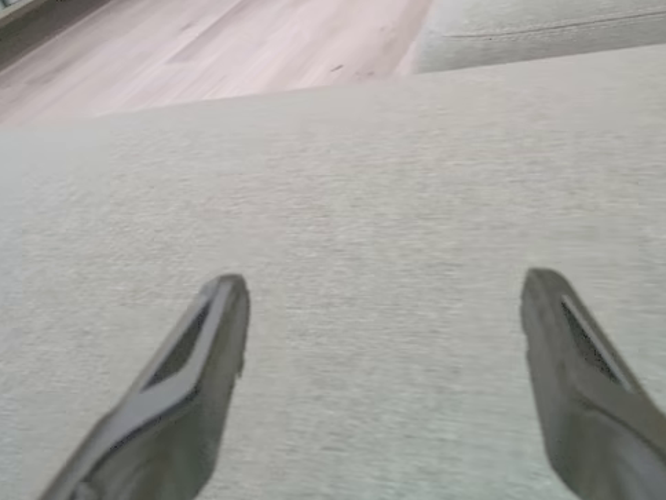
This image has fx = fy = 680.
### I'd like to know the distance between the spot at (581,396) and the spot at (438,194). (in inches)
Taking depth into account, the spot at (581,396) and the spot at (438,194) are 7.1 in apart.

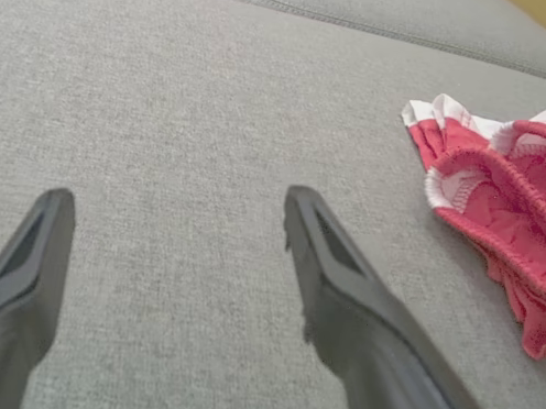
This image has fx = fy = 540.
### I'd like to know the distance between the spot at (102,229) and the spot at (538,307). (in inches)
Taking depth into account, the spot at (102,229) and the spot at (538,307) are 6.4 in apart.

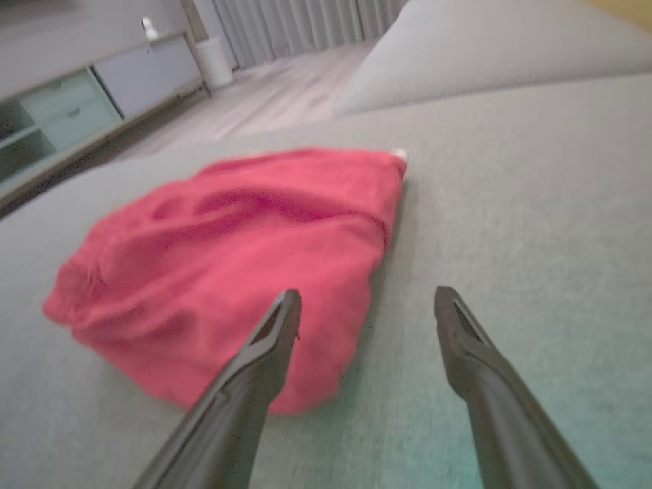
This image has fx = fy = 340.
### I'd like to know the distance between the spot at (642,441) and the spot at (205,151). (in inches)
Taking depth into account, the spot at (642,441) and the spot at (205,151) are 17.7 in apart.

